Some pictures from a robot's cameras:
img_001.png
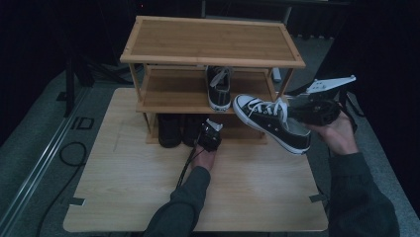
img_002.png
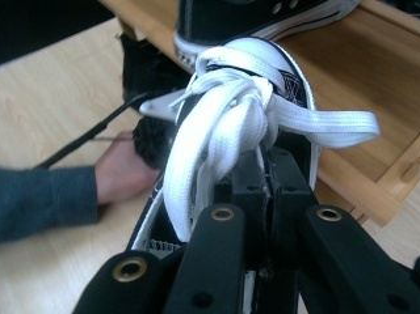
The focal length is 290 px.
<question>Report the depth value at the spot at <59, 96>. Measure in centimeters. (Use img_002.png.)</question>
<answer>The spot at <59, 96> sits about 53.6 centimetres away.</answer>
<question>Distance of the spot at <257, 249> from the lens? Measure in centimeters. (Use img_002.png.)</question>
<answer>Looks like 8.3 centimetres.</answer>
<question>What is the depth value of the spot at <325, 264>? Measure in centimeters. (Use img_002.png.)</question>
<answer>Somewhere near 5.9 centimetres.</answer>
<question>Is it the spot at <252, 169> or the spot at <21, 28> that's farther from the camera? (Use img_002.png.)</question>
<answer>It would be the spot at <21, 28>.</answer>
